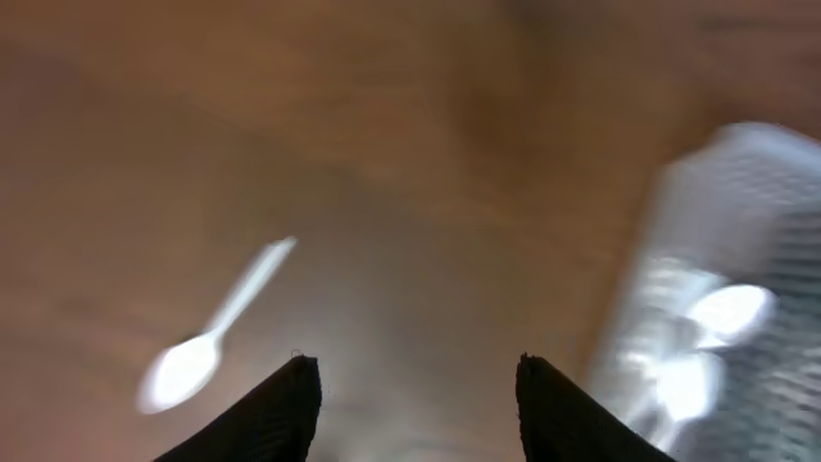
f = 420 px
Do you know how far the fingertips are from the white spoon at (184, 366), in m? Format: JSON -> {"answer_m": 0.336}
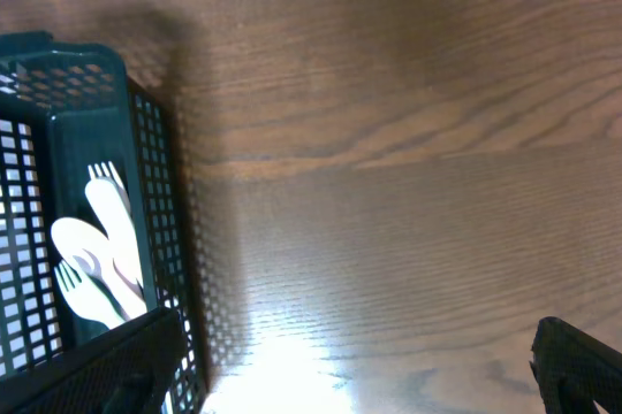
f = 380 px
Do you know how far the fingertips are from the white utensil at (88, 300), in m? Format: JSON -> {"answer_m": 0.284}
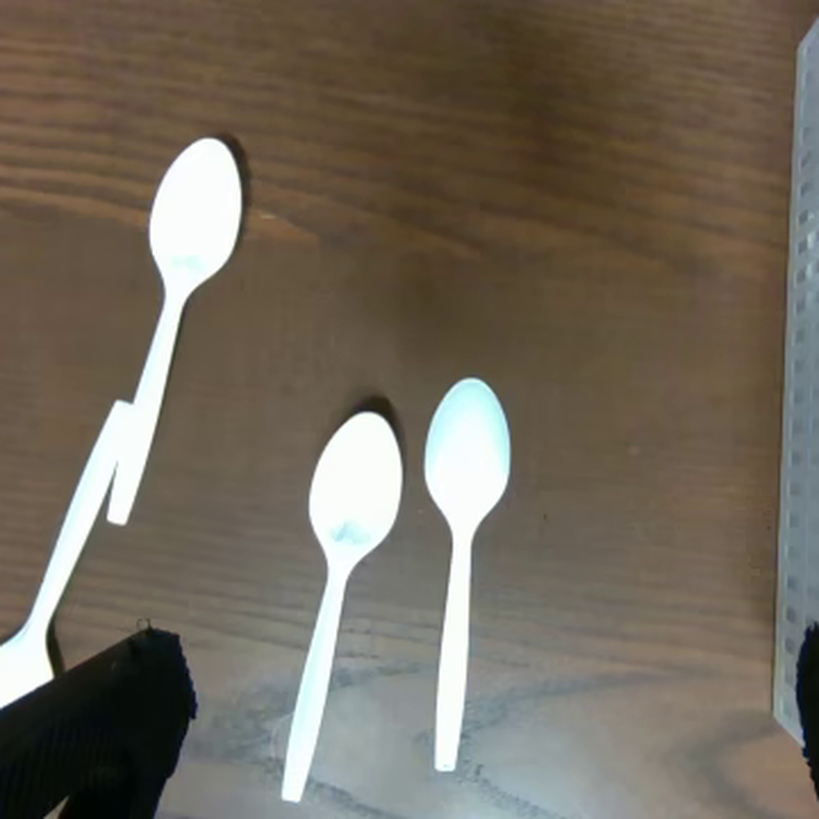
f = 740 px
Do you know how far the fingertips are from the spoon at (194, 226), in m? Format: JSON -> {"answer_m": 0.280}
